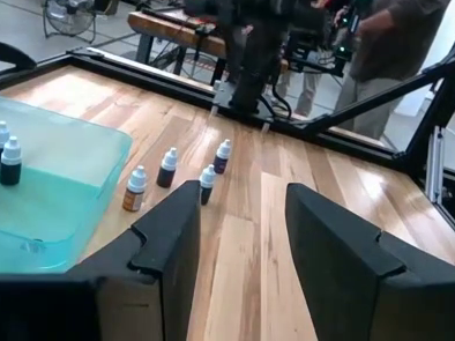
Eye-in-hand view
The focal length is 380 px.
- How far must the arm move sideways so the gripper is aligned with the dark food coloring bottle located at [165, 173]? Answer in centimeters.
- Left by 7 cm
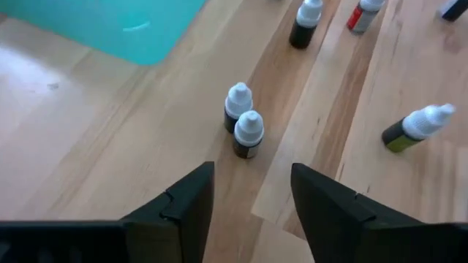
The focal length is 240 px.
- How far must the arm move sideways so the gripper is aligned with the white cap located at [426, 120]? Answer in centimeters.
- Right by 11 cm
